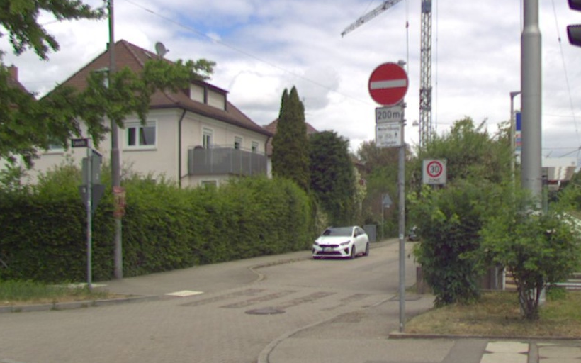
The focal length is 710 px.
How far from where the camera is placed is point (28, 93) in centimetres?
1637

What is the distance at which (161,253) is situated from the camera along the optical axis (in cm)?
2325

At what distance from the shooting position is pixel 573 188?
32.1 ft

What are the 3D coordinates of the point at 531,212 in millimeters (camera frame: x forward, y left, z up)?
(9408, -3293, -412)

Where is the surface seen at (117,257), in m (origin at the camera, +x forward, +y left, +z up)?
(20.74, 4.93, -2.14)

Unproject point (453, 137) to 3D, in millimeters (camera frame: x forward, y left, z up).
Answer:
(17409, -4082, 1077)

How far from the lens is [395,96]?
961cm

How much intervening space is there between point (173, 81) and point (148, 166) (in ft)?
60.3

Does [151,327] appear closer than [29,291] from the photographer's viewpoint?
Yes

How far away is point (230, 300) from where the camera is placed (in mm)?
16179

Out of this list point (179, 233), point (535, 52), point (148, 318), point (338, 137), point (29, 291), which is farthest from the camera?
point (338, 137)

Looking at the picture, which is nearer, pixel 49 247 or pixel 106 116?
pixel 106 116

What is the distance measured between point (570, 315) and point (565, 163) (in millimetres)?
24578

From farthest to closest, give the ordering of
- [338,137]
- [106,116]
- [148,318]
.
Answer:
[338,137] → [106,116] → [148,318]

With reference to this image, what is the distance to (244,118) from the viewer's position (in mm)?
46427

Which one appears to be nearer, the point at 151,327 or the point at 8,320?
the point at 151,327

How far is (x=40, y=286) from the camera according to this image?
1911 cm

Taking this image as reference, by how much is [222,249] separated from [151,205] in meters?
5.25

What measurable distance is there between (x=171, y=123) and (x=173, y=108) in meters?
0.82

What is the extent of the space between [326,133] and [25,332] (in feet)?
106

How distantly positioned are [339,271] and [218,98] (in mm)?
20732

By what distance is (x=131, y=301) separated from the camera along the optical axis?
51.7ft

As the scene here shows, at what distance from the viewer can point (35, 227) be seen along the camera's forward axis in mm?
18973
